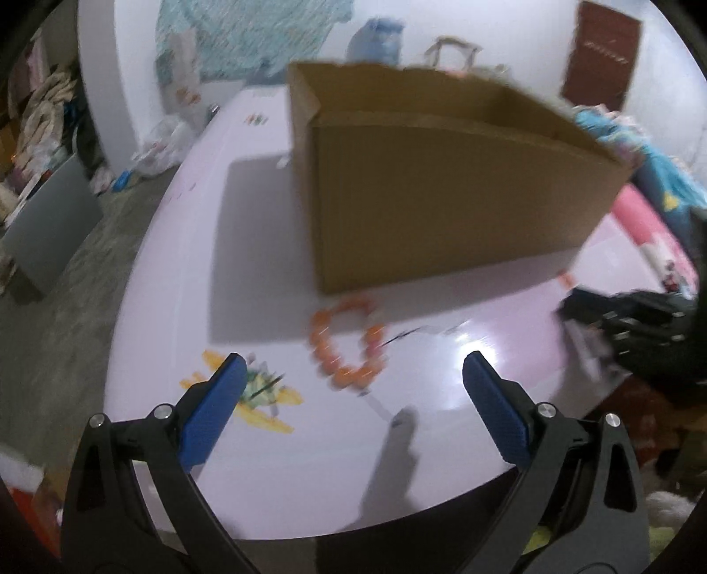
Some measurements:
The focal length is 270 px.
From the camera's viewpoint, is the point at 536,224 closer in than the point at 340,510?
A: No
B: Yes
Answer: A
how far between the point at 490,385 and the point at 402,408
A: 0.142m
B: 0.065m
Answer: B
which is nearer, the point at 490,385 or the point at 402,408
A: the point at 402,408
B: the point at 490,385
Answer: B
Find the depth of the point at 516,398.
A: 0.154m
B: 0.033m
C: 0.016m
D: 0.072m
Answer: D
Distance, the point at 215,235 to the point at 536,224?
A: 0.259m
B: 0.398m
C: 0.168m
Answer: A
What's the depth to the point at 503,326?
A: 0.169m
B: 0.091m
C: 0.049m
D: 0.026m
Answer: A
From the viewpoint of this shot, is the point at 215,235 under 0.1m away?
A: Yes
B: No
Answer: B
